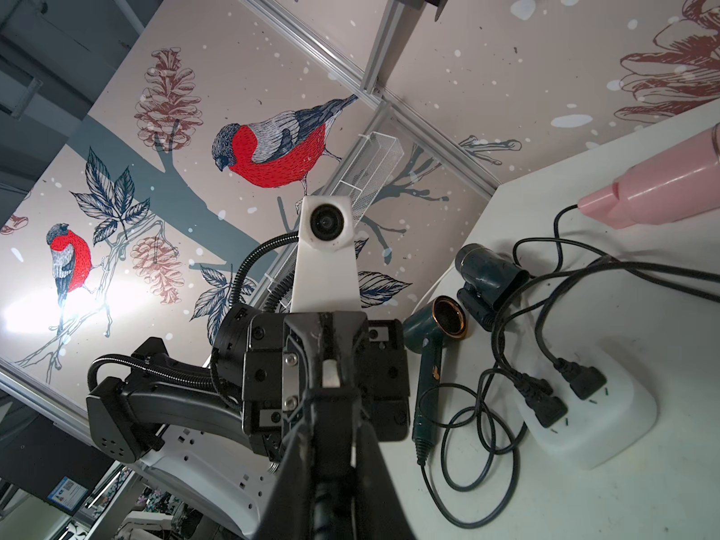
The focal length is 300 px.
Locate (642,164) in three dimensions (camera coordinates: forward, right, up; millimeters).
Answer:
(346, 296, 104)

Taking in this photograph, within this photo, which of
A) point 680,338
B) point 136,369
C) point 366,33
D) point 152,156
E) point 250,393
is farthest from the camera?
point 152,156

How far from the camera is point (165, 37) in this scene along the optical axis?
698 millimetres

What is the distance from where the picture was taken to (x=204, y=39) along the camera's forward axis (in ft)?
2.347

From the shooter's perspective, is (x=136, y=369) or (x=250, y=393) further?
(x=136, y=369)

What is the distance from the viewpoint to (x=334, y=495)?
0.263 ft

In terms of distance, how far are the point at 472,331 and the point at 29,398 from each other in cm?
98.3

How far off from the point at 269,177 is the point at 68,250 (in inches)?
19.99

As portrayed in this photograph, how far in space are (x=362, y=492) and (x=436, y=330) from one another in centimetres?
50.0

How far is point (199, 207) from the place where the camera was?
728mm

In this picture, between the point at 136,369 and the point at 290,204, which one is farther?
the point at 290,204

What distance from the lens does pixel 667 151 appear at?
0.328 meters

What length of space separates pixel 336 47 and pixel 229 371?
2.521 ft

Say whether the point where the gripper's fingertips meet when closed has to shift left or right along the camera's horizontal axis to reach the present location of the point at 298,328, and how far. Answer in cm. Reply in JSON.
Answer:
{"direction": "left", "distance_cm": 2.4}

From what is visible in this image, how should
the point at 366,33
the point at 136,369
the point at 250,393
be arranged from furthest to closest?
1. the point at 366,33
2. the point at 136,369
3. the point at 250,393

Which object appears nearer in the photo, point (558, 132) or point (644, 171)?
point (644, 171)

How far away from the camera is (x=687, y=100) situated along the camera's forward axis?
447mm

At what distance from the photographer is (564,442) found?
0.944ft

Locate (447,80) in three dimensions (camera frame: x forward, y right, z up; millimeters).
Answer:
(654, 180, 373)

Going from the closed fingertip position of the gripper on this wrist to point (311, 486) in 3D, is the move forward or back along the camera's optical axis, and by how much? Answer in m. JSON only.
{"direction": "back", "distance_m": 0.018}

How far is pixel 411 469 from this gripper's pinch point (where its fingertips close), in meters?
0.458

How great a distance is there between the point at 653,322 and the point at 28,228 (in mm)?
1122

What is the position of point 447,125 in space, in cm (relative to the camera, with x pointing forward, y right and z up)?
(77.0, 21.2, 33.4)

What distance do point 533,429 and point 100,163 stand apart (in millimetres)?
961

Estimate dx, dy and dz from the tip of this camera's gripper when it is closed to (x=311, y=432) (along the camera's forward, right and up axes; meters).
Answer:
(-0.007, -0.007, 0.005)

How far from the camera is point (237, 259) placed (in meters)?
0.749

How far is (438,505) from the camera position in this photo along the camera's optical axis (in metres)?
0.396
